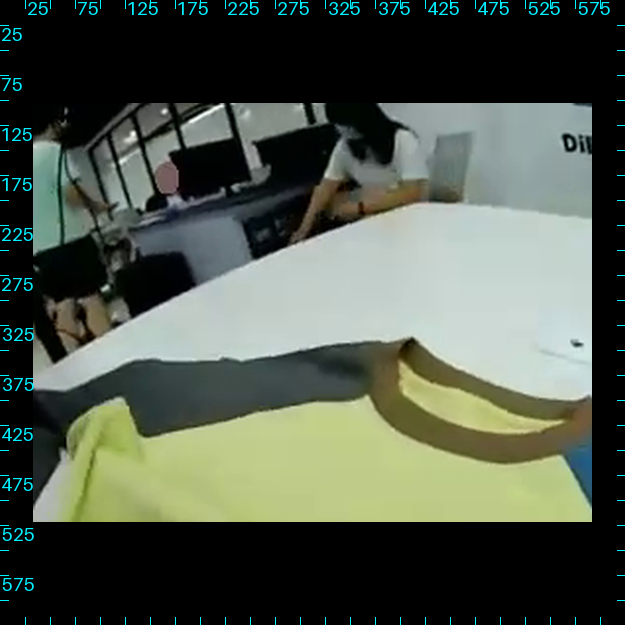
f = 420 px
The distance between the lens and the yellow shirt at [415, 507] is 15.7 cm.
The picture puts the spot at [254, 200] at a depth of 210.3 cm.
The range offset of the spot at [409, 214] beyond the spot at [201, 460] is 63.1 cm.
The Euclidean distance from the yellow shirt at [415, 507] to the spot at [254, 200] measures 208.6 cm.
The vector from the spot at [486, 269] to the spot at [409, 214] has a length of 42.5 cm.
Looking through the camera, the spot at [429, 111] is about 207.5 cm away.
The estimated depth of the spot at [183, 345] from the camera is 38.8 cm.
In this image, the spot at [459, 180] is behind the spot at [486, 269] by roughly 128.8 cm.
